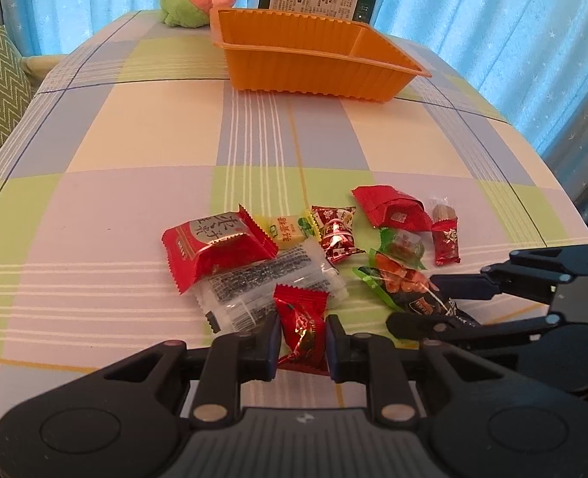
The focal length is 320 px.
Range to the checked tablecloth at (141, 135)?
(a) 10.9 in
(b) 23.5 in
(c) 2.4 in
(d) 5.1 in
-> (a) 10.9 in
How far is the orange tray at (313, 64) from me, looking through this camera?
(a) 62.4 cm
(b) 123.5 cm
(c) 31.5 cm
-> (c) 31.5 cm
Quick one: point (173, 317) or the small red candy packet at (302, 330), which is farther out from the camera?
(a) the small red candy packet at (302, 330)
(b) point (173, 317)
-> (b) point (173, 317)
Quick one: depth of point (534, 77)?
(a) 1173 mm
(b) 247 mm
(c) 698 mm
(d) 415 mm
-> (c) 698 mm
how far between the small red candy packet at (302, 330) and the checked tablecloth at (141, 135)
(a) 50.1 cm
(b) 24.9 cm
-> (b) 24.9 cm
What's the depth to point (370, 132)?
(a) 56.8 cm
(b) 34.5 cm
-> (b) 34.5 cm
